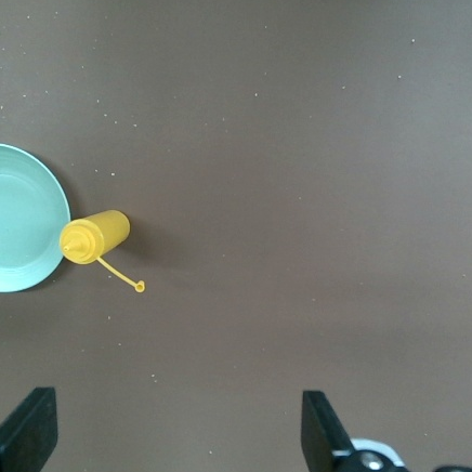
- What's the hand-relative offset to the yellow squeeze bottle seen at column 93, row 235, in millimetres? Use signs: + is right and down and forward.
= (-106, -41, 272)
